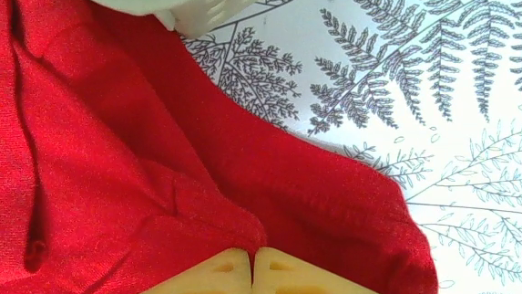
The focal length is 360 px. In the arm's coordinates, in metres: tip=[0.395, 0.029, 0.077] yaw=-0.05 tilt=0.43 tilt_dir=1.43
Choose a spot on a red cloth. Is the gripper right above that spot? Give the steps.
Red cloth: pixel (109, 171)
Where the gripper would land: (245, 229)
Error right in the picture: about -0.049 m
Error up in the picture: about 0.021 m
Picture right, in the arm's axes = (cos(yaw), sin(yaw)) = (cos(-0.05), sin(-0.05)) = (0.999, -0.050)
Picture up, in the arm's axes = (-sin(yaw), cos(yaw)) = (0.050, 0.999)
Move = error right * picture right + error up * picture up = -0.049 * (0.999, -0.050) + 0.021 * (0.050, 0.999) = (-0.048, 0.023) m
New position = tip + move = (0.395, 0.029) + (-0.048, 0.023) = (0.347, 0.052) m
Length of the move = sqrt((-0.048)^2 + 0.023^2) = 0.053 m
Lined up (within 0.02 m)? 0.053 >= 0.02, so no
